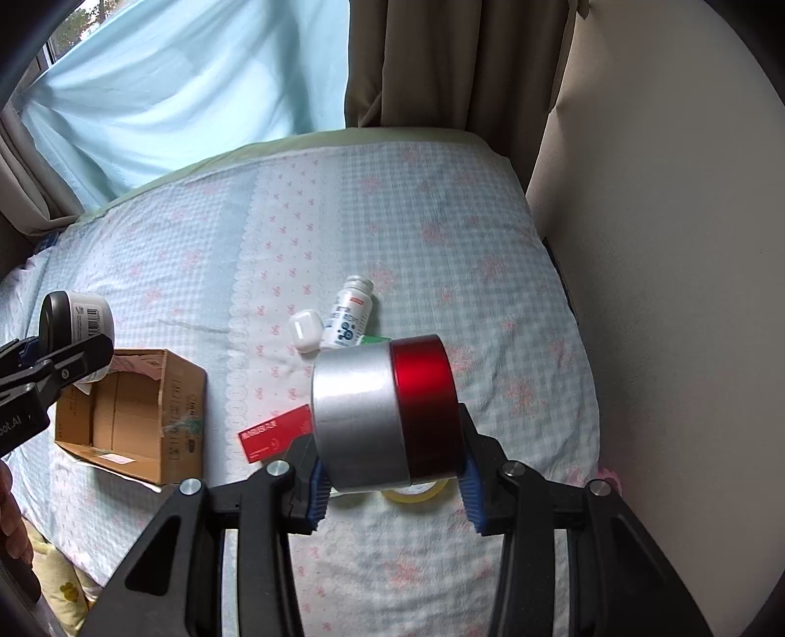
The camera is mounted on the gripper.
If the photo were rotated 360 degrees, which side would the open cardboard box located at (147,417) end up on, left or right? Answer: Left.
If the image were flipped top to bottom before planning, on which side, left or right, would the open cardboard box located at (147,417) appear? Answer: Left.
